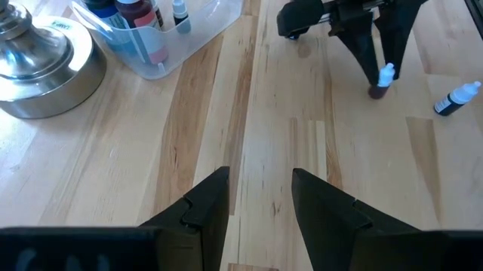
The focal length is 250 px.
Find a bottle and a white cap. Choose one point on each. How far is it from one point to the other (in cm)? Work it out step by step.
Bottle: at (462, 95), depth ≈ 25.7 cm
White cap: at (388, 71), depth ≈ 25.5 cm
Difference in the image plane ≈ 8.4 cm
Depth difference = 25.7 - 25.5 = 0.2 cm
Straight-line distance = √(difference in the image plane² + depth difference²) = √(8.4² + 0.2²) = 8.4 cm
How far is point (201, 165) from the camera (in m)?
0.254
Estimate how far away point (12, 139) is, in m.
0.260
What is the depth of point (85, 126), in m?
0.270
